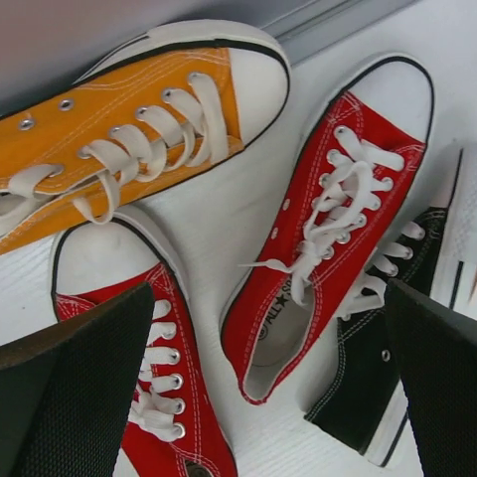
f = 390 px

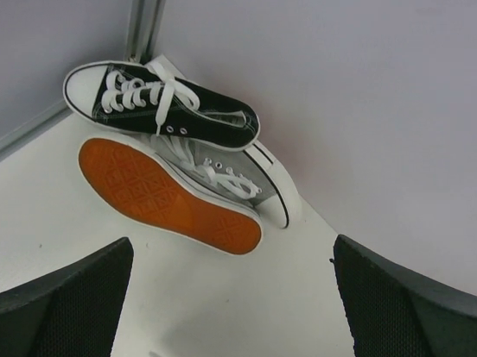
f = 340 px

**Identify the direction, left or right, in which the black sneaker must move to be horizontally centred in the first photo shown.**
left

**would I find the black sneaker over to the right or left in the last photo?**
left

